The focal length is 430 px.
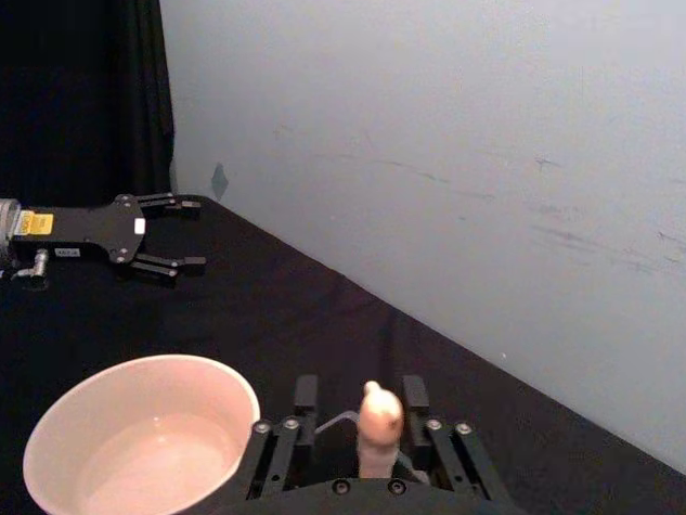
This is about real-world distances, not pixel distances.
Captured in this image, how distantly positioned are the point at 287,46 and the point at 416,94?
0.243m

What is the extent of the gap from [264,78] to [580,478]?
642 mm

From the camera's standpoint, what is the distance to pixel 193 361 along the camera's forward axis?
0.319m

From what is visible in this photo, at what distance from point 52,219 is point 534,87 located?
433mm

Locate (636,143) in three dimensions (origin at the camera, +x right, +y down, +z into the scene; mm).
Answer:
(229, -89, 331)

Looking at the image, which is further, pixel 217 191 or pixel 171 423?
pixel 217 191

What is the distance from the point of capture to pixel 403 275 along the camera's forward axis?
54.8 cm

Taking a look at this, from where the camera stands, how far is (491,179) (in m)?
0.429

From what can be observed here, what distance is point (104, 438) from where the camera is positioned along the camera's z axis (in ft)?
0.965

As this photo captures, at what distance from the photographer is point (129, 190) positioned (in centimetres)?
95.6

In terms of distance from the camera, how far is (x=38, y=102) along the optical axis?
2.607ft

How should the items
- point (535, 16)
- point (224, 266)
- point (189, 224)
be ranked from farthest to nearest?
point (189, 224) > point (224, 266) > point (535, 16)

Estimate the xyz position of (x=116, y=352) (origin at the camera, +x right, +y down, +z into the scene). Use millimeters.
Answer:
(-230, 97, 429)

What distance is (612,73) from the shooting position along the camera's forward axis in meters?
0.331

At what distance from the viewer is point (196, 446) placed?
30.9 centimetres

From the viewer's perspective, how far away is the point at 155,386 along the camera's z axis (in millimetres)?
316

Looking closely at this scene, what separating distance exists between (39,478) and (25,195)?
2.609 ft

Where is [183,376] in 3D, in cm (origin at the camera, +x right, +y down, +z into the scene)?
(-12.0, 9.0, 32.0)

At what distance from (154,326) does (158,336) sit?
21 millimetres

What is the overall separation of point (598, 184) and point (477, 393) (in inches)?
8.73

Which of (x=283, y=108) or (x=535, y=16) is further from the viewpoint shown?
(x=283, y=108)

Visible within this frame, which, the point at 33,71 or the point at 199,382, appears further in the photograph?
the point at 33,71

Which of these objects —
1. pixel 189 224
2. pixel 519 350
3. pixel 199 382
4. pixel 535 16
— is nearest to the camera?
pixel 199 382
